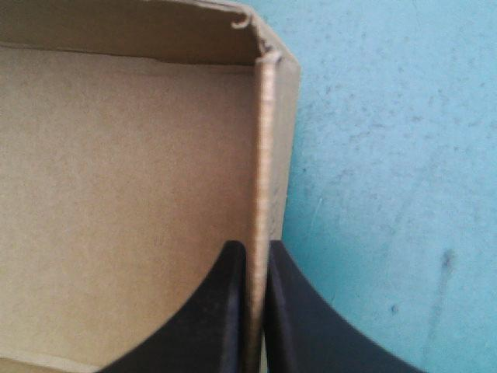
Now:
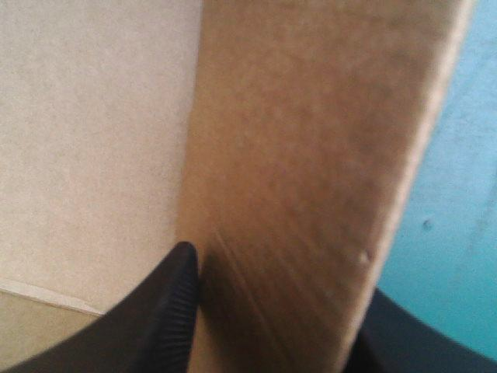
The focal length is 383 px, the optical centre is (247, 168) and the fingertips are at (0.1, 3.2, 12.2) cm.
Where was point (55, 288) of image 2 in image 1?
[75, 358]
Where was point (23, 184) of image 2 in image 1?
[50, 262]
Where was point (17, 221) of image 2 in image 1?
[44, 296]
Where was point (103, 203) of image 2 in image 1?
[116, 274]
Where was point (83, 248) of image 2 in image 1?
[100, 316]
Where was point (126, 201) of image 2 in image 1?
[135, 270]
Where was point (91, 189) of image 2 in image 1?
[106, 261]
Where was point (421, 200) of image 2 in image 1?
[387, 288]
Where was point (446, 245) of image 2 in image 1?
[412, 328]
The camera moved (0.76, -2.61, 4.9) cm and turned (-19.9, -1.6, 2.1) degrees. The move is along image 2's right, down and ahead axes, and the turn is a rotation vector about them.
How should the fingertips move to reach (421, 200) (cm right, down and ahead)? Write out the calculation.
Match in image 1: (387, 288)
Lens distortion: small
With the camera's turn undone = (387, 288) rotated by (19.9, 1.6, -2.1) degrees = (395, 147)
Parallax in y = 147 - 200 = -53 px
Pixels from centre = 147 - 168 = -21 px
Depth = (focal length * move down - pixels from centre * move ahead) / parallax = (383 * (-2.61) - (-21) * 4.9) / (-53) = (-999.63 - (-102.9)) / (-53) = -896.73 / (-53) = 16.9 cm
Right of the camera = (x - centre x) * depth / focal length = (421 - 247) * 16.9 / 383 = 7.7 cm
Down from the camera = (y - centre y) * depth / focal length = (200 - 168) * 16.9 / 383 = 1.4 cm
From the fingertips = (right, down, depth) - fingertips = (7.7, 1.4, 16.9) - (0.1, 3.2, 12.2) = (7.6, -1.8, 4.7) cm
Would the fingertips close on that exact spot? no
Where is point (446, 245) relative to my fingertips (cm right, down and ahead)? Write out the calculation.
Match in image 1: (412, 328)
Lens distortion: small
With the camera's turn undone = (412, 328) rotated by (19.9, 1.6, -2.1) degrees = (415, 182)
Parallax in y = 182 - 245 = -63 px
Pixels from centre = 182 - 168 = 14 px
Depth = (focal length * move down - pixels from centre * move ahead) / parallax = (383 * (-2.61) - 14 * 4.9) / (-63) = (-999.63 - 68.6) / (-63) = -1068.23 / (-63) = 17.0 cm
Right of the camera = (x - centre x) * depth / focal length = (446 - 247) * 17.0 / 383 = 8.8 cm
Down from the camera = (y - centre y) * depth / focal length = (245 - 168) * 17.0 / 383 = 3.4 cm
From the fingertips = (right, down, depth) - fingertips = (8.8, 3.4, 17.0) - (0.1, 3.2, 12.2) = (8.7, 0.2, 4.8) cm
Would the fingertips close on that exact spot? no
